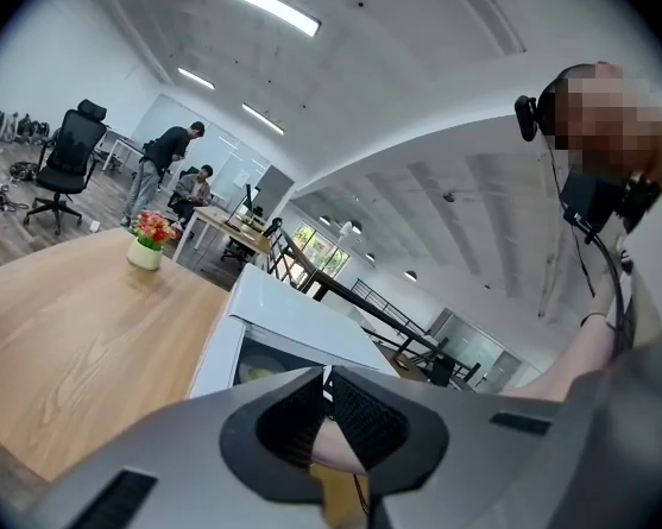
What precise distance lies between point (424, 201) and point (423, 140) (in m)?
2.883

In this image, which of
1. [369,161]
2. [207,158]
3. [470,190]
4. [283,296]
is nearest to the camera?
[283,296]

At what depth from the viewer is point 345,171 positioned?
222.2 cm

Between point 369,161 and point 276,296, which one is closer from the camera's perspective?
point 276,296

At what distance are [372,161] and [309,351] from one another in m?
1.842

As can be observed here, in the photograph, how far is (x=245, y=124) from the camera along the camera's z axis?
382.8 centimetres

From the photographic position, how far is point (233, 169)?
4154 millimetres

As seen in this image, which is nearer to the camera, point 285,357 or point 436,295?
point 285,357

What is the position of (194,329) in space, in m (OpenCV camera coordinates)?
(-0.407, 0.190, 0.435)

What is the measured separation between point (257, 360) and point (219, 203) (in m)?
5.094

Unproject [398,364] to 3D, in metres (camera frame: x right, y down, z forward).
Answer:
(0.634, 0.919, 1.469)

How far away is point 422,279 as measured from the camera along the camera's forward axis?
230.79 inches

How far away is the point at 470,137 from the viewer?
736 millimetres

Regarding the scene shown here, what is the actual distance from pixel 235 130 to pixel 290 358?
556.9cm

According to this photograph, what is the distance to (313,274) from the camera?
50.29 inches

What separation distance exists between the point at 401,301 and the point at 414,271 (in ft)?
3.673

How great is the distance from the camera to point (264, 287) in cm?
39.5

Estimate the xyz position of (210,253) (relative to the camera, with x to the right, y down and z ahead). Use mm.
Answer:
(-2128, -215, 2842)

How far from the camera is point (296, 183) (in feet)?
16.331

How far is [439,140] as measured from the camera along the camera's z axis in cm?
92.0

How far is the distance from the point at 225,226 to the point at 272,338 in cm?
198.0

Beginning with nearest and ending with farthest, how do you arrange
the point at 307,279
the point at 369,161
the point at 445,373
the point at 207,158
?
the point at 307,279, the point at 369,161, the point at 445,373, the point at 207,158

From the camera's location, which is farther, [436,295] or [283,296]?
[436,295]
